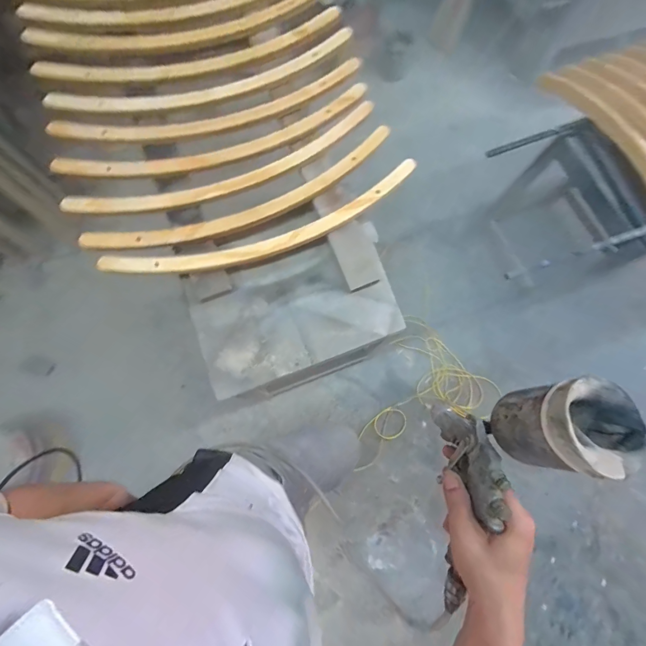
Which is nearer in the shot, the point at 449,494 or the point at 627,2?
the point at 449,494

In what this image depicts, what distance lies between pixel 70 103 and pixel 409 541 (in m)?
1.847

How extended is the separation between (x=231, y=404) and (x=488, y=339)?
1274 millimetres

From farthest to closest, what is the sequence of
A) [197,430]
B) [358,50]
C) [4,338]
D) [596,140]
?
[358,50]
[4,338]
[197,430]
[596,140]

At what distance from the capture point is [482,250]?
1659mm

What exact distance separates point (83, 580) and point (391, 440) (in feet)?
4.334

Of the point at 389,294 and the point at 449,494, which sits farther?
the point at 389,294

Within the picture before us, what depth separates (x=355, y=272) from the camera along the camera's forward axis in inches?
36.94

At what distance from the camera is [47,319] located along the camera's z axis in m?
1.657

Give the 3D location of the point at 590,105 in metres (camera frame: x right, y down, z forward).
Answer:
(0.850, -0.692, 1.056)

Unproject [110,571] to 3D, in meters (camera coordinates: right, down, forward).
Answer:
(-0.118, 0.138, 0.184)

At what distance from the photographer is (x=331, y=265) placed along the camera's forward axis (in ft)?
3.105

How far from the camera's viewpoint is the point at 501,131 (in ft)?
6.413

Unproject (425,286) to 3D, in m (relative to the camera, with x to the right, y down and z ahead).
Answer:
(0.551, -0.198, 1.787)

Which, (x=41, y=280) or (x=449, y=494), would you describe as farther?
(x=41, y=280)

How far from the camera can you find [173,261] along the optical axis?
0.877m

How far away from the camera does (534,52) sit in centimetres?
176.2

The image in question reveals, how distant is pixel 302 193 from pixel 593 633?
1.915 m

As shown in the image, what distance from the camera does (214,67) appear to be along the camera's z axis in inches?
39.35

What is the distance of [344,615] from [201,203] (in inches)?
60.02

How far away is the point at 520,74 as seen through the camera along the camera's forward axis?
6.012 feet

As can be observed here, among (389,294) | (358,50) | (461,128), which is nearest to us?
(389,294)

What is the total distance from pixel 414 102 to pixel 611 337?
66.16 inches
